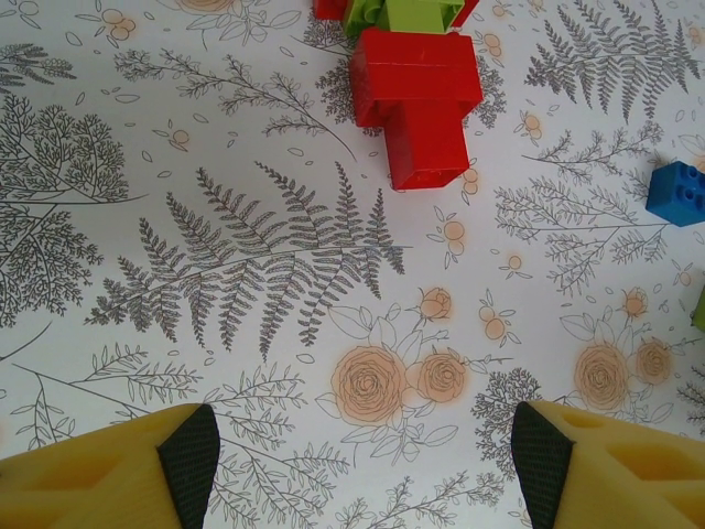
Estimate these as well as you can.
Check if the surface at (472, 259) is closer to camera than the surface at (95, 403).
no
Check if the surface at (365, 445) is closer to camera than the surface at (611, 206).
yes
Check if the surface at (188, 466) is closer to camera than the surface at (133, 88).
yes
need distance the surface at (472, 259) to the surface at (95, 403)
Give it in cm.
~20.4 centimetres
